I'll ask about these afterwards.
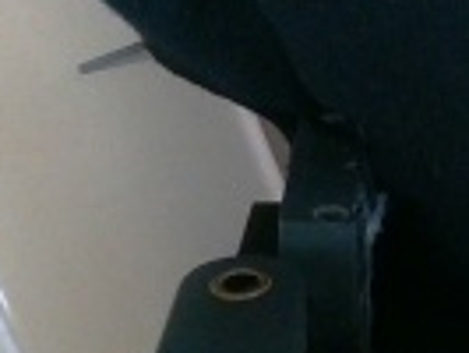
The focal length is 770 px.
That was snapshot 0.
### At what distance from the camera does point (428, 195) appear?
8.5 cm

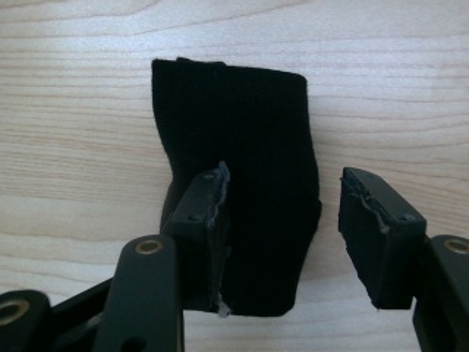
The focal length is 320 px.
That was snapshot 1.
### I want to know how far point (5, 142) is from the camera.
15.4 cm

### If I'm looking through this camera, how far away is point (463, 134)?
12.0 cm

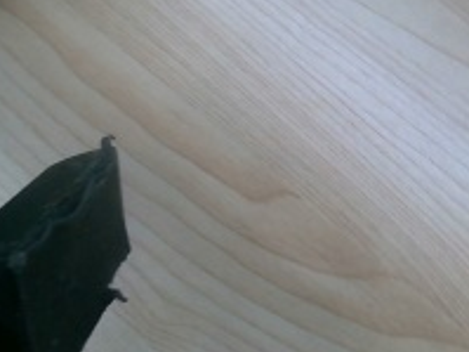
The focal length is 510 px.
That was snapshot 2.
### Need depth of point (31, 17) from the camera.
20.7 cm

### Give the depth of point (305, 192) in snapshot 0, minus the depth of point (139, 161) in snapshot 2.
-12.9 cm

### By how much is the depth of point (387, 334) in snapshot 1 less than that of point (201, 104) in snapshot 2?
6.7 cm

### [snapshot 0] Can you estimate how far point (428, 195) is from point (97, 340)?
9.7 cm

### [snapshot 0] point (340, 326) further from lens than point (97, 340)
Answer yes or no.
no

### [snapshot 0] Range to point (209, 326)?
6.8 cm

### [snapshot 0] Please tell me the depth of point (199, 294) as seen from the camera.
7.2 cm

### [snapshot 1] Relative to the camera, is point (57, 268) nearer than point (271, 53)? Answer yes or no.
no

